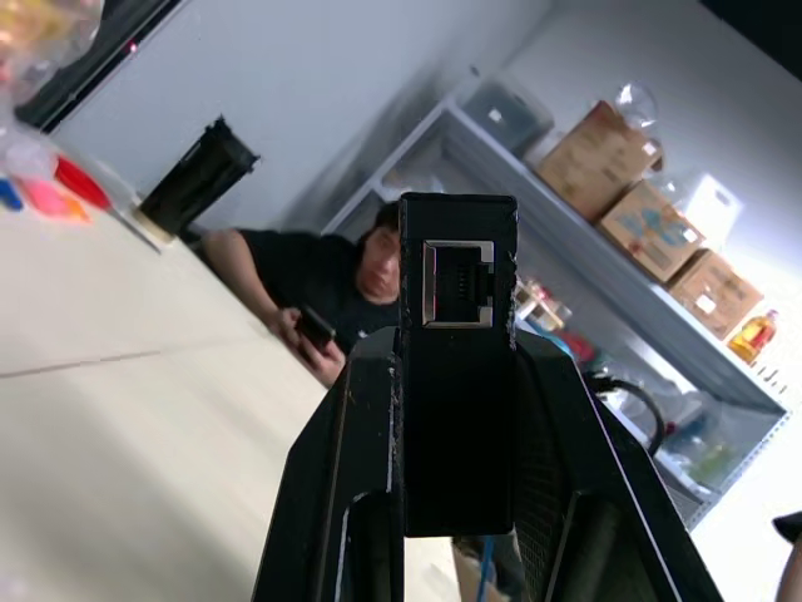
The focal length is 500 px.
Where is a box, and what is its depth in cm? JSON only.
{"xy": [459, 414], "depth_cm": 8.4}
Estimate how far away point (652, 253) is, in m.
1.514
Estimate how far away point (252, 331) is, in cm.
72.5
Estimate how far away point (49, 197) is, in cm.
48.3
